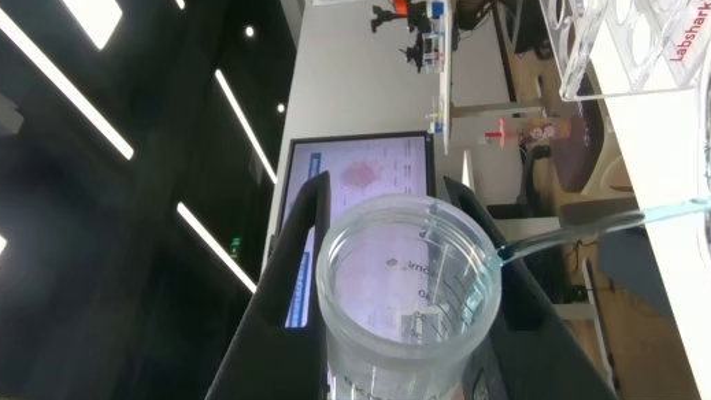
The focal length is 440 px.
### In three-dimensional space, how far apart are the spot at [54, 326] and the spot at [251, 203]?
~2.63 meters

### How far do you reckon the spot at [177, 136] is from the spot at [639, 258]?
About 4.71 meters.

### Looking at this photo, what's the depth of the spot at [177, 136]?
Roughly 4.57 meters.

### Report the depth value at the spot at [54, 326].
Somewhere near 3.31 meters.

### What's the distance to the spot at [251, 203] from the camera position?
The depth is 5.54 meters.

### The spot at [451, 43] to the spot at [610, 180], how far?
Somewhere around 1.35 meters.

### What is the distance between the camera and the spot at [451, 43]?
It's about 2.28 meters away.

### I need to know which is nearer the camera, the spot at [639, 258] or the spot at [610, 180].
The spot at [639, 258] is nearer the lens.

